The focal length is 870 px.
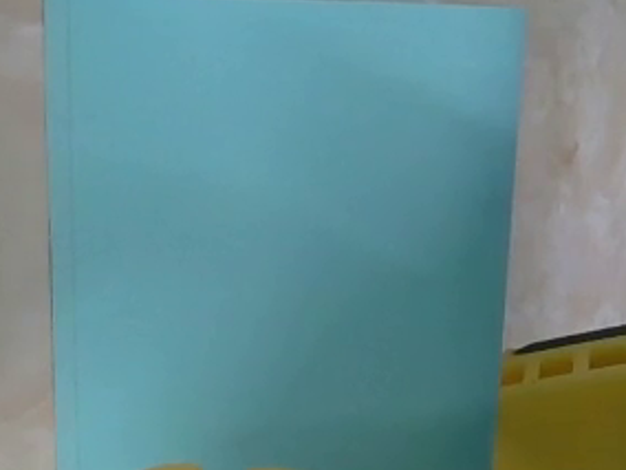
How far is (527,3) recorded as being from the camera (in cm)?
22.2

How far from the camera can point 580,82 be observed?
258 millimetres

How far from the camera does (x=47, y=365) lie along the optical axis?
11.3cm

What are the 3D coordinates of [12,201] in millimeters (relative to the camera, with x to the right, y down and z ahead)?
(-38, -4, 105)

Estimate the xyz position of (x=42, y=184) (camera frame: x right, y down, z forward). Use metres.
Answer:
(-0.035, -0.007, 0.109)

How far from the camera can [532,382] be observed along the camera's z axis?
177 millimetres

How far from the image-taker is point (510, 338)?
0.777ft

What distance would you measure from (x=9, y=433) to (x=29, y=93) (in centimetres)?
4.4

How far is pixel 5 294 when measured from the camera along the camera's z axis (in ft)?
0.349

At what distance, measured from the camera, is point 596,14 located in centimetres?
26.2

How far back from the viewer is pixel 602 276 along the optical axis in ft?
0.963

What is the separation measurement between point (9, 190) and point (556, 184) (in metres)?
0.180

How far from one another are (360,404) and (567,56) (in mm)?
170

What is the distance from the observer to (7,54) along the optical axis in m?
0.102

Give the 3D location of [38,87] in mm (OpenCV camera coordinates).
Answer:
(-35, -19, 106)
